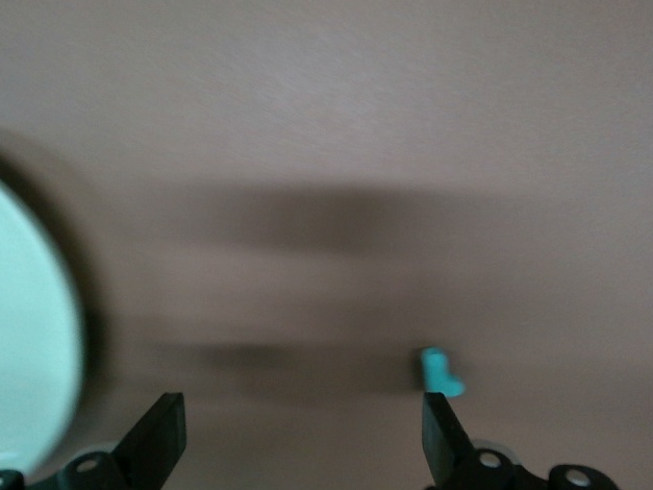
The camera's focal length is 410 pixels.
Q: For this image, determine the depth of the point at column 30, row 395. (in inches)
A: Roughly 8.1 inches.
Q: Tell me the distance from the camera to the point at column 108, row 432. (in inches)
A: Roughly 8.7 inches.
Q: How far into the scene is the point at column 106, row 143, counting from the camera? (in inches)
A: Roughly 7.4 inches.
